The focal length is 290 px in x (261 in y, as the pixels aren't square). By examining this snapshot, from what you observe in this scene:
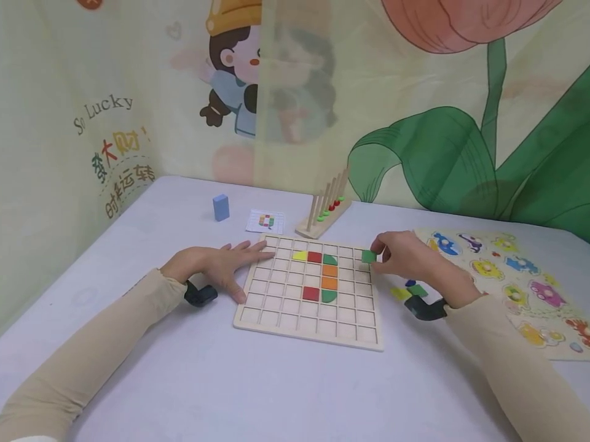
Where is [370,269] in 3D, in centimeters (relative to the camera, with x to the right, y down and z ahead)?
(13.6, 9.7, 53.3)

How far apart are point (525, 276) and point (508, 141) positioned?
0.291 metres

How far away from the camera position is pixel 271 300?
1.519 feet

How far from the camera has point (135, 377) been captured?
0.356m

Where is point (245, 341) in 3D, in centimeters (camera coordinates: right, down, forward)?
(-7.0, 19.1, 41.0)

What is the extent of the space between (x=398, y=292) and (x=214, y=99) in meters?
0.546

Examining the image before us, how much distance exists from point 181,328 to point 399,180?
21.88 inches

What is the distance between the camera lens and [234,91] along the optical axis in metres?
0.577

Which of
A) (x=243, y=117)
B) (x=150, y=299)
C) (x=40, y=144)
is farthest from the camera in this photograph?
(x=243, y=117)

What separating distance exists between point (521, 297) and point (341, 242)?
12.56 inches

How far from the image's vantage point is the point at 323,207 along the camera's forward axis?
631mm

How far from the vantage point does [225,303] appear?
45.2 cm

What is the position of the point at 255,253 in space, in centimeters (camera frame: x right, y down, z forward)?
(-7.3, 6.5, 52.3)

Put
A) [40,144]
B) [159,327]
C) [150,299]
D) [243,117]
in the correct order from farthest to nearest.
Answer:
[243,117]
[40,144]
[159,327]
[150,299]

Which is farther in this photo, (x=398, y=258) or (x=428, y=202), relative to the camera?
(x=428, y=202)

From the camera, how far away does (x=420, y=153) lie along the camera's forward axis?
2.063 ft

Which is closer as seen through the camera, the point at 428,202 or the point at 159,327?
the point at 159,327

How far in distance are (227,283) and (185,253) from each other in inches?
3.58

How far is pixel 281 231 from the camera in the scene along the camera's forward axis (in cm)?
60.2

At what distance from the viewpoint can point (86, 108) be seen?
0.568 metres

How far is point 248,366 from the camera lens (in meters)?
0.382

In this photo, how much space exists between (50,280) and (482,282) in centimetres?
77.2

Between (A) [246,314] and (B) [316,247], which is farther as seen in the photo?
(B) [316,247]
